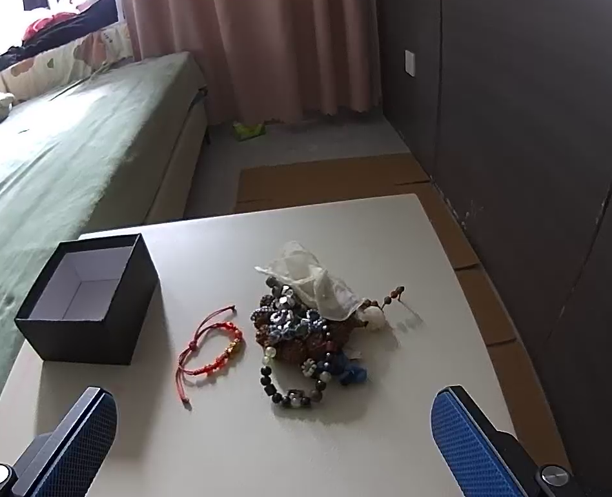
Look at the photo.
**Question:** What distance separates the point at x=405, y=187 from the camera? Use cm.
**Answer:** 128.6

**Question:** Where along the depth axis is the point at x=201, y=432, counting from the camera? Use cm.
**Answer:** 25.3

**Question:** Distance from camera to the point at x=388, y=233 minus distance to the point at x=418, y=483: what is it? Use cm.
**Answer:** 19.9

